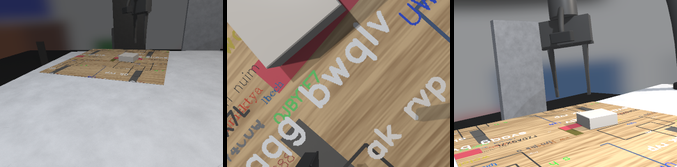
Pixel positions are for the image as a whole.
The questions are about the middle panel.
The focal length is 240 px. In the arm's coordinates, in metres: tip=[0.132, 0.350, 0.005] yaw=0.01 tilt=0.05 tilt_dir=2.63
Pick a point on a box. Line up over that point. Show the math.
Box: at (275, 2)
Where the gripper would land: (386, 129)
Error right in the picture ≈ -0.070 m
Error up in the picture ≈ 0.089 m
Picture right, in the arm's axes = (cos(yaw), sin(yaw)) = (cos(0.01), sin(0.01)) = (1.000, 0.010)
Picture up, in the arm's axes = (-sin(yaw), cos(yaw)) = (-0.010, 1.000)
Move = error right × picture right + error up × picture up = -0.070 × (1.000, 0.010) + 0.089 × (-0.010, 1.000) = (-0.071, 0.088) m
Target = tip + move = (0.132, 0.350) + (-0.071, 0.088) = (0.061, 0.438) m
Distance to move = √((-0.071)² + 0.088²) = 0.113 m
Already lined up (within 0.02 m)? 0.113 ≥ 0.02, so no
